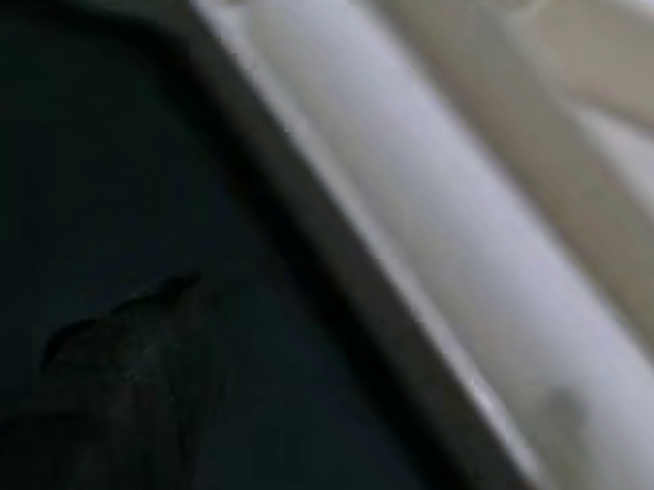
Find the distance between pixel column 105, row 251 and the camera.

About 0.184m.

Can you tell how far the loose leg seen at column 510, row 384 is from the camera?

About 0.159m.

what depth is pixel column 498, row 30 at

About 0.185m.

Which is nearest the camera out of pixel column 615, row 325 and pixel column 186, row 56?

Pixel column 615, row 325.

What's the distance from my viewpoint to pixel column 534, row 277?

About 0.170m.

